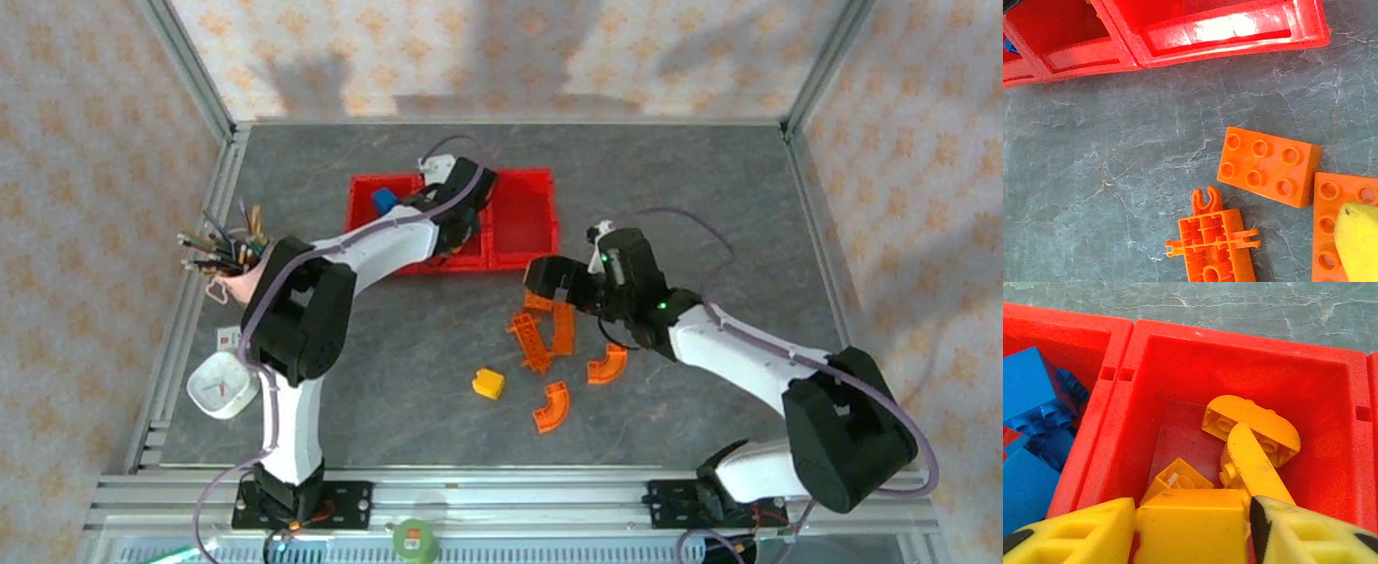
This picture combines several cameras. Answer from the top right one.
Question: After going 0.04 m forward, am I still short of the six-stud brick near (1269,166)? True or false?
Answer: True

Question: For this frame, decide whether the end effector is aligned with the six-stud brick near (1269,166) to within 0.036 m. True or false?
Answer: False

